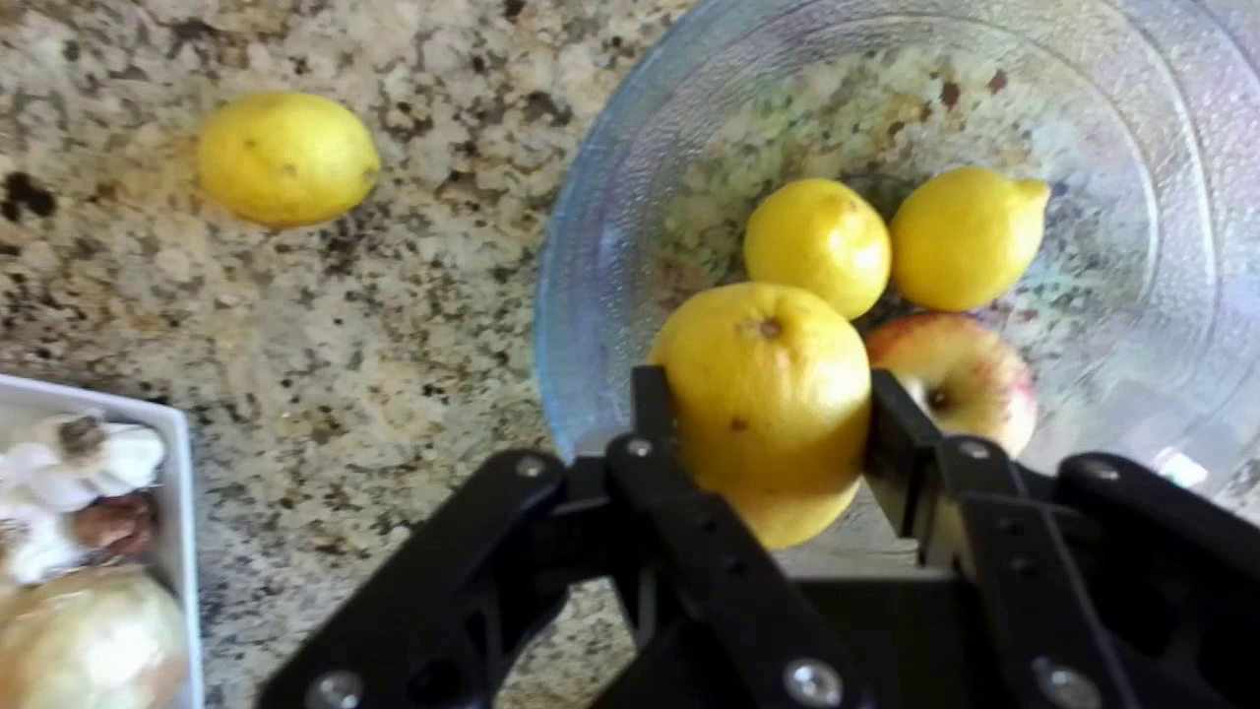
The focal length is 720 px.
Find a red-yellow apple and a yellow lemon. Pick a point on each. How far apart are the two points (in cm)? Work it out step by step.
Red-yellow apple: pixel (975, 379), depth ≈ 30.1 cm
Yellow lemon: pixel (762, 345), depth ≈ 15.1 cm
Difference across the image ≈ 11.6 cm
Depth difference = 30.1 - 15.1 = 15.0 cm
Total distance = √(difference across the image² + depth difference²) = √(11.6² + 15.0²) = 19.0 cm
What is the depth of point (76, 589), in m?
0.381
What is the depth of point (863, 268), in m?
0.295
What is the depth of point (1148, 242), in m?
0.354
